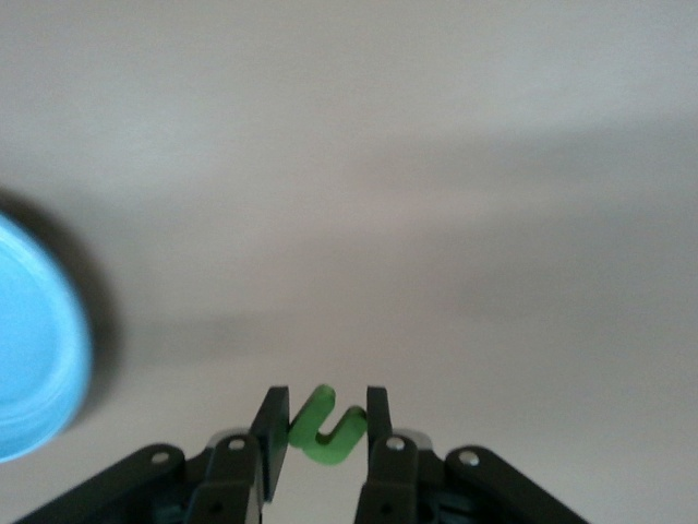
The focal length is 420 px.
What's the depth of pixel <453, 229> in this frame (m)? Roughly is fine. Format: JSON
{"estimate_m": 0.28}

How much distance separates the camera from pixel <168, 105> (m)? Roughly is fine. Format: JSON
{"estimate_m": 0.26}

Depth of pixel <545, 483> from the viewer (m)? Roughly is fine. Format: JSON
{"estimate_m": 0.34}

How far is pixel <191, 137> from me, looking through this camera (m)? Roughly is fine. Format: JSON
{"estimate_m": 0.26}

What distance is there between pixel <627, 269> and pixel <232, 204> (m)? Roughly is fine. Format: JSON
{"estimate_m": 0.27}

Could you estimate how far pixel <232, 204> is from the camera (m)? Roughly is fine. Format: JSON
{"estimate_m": 0.27}

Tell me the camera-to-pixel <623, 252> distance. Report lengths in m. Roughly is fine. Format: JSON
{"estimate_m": 0.29}

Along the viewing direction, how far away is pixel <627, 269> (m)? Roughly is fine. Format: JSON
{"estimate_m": 0.29}

